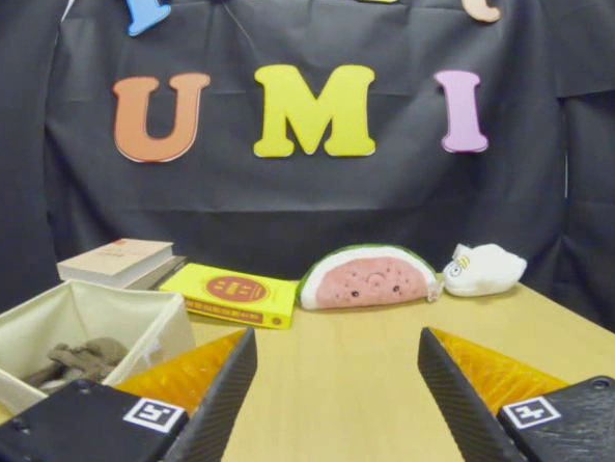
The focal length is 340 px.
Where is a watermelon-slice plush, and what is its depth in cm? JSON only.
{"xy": [368, 279], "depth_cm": 65.4}
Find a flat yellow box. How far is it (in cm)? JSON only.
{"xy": [233, 295], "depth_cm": 59.8}
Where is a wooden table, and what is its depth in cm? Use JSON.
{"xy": [337, 430], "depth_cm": 29.3}
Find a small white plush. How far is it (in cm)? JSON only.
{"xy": [482, 269], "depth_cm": 68.4}
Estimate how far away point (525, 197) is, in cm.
105.7
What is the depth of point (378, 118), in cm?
100.8
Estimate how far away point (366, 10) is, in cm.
100.8
